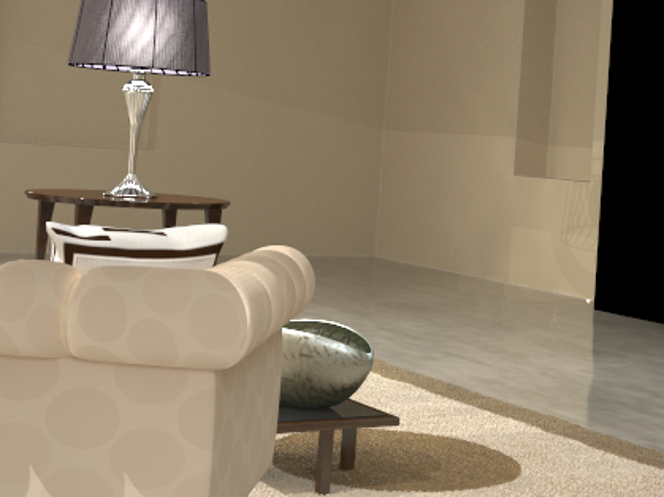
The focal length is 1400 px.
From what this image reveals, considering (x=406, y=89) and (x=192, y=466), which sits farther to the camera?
(x=406, y=89)

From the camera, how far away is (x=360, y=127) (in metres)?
9.10

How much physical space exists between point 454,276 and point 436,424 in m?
4.45

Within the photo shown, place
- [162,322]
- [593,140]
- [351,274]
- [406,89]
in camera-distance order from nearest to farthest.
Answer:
[162,322]
[593,140]
[351,274]
[406,89]

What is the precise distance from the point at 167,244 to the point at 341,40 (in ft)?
22.9

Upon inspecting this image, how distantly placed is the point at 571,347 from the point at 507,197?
256 centimetres

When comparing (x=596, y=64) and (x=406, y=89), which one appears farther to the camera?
(x=406, y=89)

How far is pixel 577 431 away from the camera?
377cm

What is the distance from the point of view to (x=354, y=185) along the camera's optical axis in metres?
9.12

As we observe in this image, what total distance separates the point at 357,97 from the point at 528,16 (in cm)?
159

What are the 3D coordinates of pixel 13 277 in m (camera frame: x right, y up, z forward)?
(-0.42, -0.03, 1.96)

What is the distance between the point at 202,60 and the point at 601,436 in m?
1.93

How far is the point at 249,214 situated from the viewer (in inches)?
346

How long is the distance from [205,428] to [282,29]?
22.9 feet

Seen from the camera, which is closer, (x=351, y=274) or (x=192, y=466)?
(x=192, y=466)

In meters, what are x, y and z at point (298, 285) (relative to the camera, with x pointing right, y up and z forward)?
(-0.05, -0.06, 2.34)

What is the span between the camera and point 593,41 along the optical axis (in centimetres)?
763

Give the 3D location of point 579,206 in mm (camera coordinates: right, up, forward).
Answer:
(1302, 214, 7360)

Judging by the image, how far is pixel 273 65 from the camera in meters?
8.77

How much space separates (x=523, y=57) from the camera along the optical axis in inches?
309

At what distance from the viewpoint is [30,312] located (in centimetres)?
194

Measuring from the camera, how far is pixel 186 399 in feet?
6.47

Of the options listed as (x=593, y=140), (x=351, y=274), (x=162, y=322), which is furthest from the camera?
(x=351, y=274)
